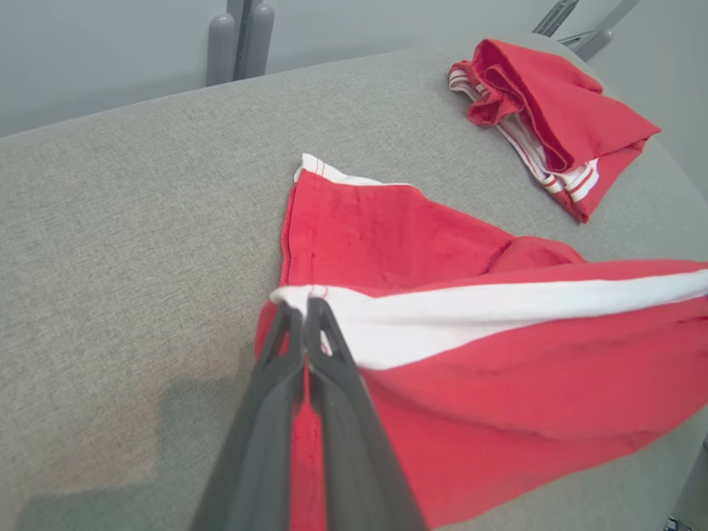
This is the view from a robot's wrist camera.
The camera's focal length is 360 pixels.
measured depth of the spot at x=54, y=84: 394 millimeters
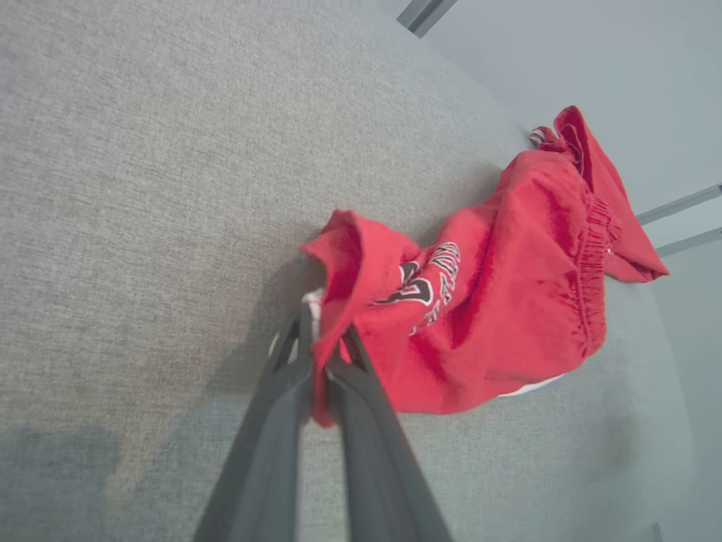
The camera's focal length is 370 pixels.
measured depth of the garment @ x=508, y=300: 213 millimeters
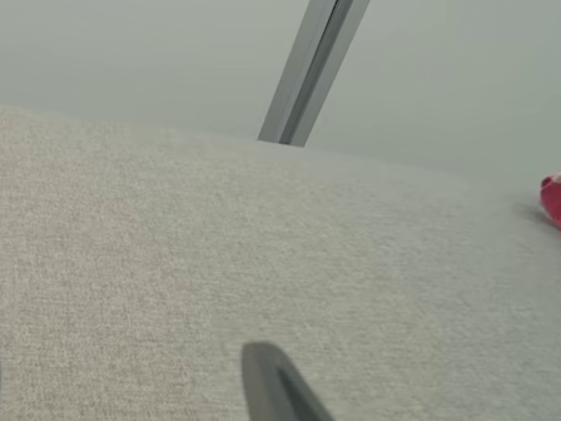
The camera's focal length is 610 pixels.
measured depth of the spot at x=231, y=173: 330 millimeters
